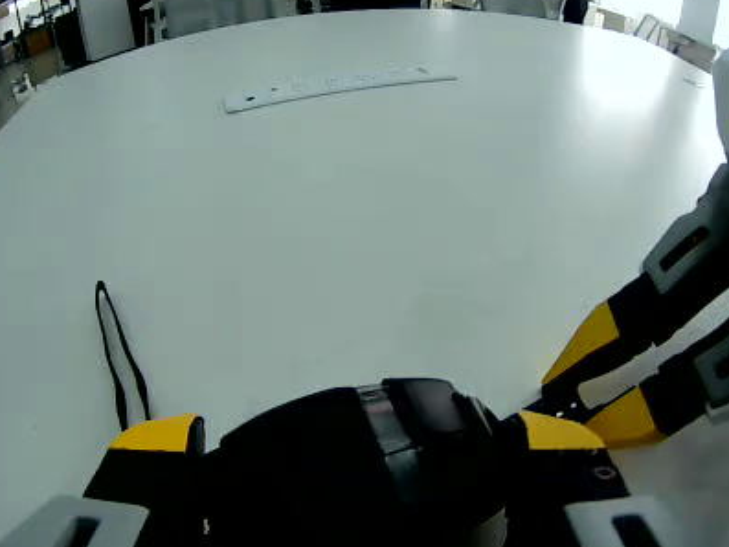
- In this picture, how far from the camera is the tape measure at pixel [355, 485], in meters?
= 0.074
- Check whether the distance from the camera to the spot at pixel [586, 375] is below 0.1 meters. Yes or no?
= no
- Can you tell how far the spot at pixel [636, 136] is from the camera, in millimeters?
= 376
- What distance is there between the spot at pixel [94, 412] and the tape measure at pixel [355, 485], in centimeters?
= 15.6
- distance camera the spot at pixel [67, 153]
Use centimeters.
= 33.9
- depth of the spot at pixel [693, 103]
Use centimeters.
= 55.3
